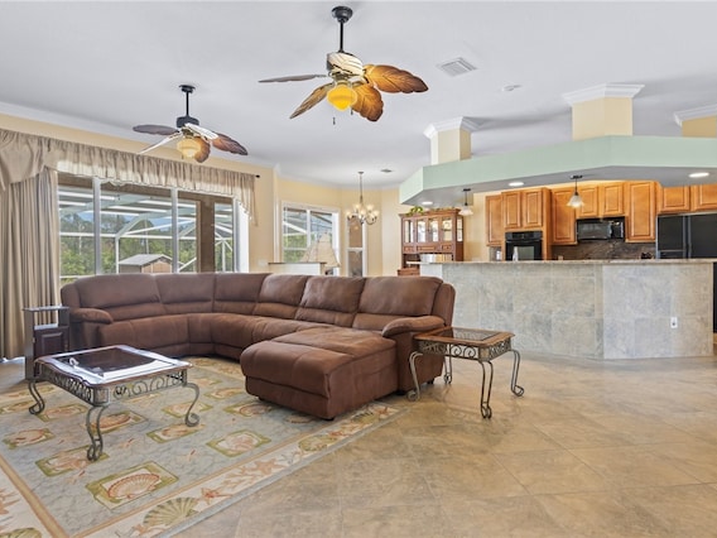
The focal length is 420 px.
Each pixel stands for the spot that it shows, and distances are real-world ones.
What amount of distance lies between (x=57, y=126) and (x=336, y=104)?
4091 mm

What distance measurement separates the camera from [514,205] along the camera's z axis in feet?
24.2

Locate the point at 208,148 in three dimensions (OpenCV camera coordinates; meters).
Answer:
(-1.49, -1.20, 4.19)

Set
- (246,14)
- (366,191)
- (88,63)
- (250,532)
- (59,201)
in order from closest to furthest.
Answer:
(250,532) < (246,14) < (88,63) < (59,201) < (366,191)

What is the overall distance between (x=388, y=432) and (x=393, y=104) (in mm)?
3413

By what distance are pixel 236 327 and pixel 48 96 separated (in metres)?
3.06

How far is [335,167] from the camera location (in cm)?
759

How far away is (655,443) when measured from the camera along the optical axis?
241 centimetres

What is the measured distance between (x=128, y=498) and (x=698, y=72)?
5371mm

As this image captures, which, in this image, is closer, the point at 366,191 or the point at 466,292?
the point at 466,292

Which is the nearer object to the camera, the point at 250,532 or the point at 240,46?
the point at 250,532

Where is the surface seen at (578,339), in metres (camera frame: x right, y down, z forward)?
(2.43, 0.77, 4.59)

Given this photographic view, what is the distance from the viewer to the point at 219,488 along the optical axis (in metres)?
2.00

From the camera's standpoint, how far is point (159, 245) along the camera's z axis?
608 cm

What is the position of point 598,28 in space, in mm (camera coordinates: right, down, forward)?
(1784, -1783, 3091)

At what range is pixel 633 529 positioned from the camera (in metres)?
1.66

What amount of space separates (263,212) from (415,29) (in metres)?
4.62

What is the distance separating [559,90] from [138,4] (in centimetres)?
378

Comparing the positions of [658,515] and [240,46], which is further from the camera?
[240,46]

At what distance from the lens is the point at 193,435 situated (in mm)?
2617

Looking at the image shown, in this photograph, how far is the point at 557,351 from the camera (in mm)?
4717

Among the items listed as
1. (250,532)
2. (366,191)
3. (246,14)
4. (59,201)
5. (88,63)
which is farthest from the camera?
(366,191)

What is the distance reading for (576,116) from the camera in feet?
14.5
